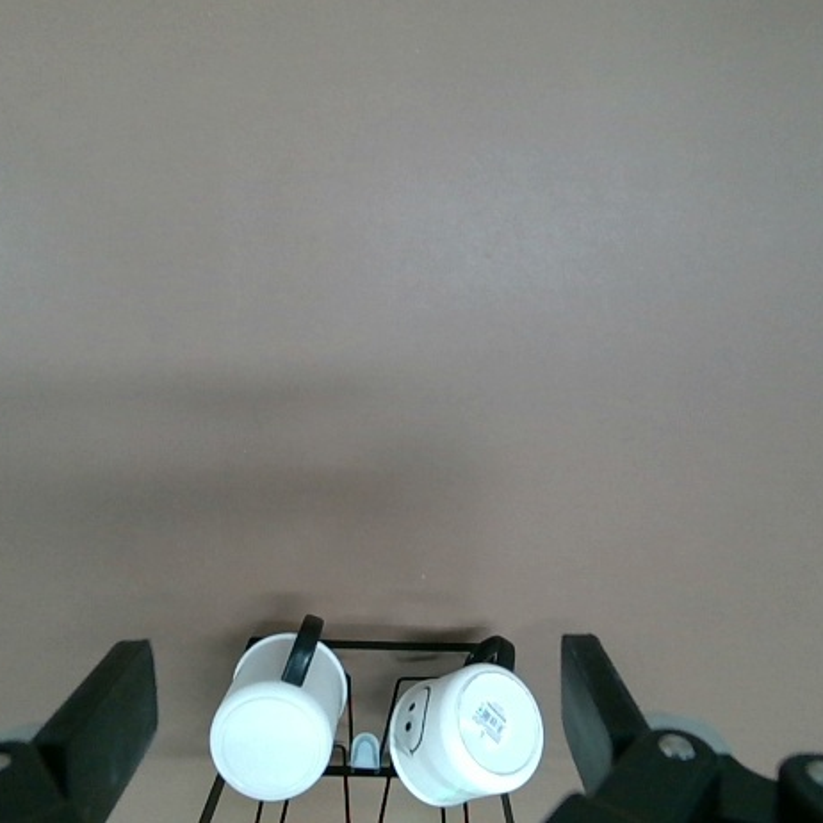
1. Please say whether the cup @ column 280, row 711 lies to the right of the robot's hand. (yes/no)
No.
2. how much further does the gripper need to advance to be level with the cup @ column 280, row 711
306 mm.
